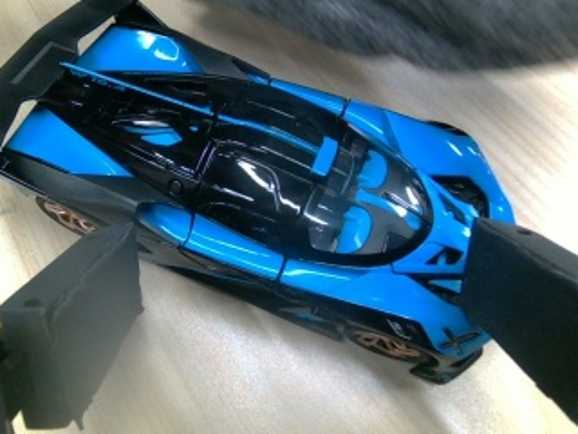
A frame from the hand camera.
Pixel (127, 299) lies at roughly 3.3 inches from the camera.
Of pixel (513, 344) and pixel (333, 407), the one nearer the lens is pixel (513, 344).
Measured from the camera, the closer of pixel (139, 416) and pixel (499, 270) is pixel (499, 270).
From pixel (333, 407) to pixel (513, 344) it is 1.9 inches.
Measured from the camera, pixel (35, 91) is 3.8 inches away.
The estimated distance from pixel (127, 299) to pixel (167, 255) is 0.6 inches.
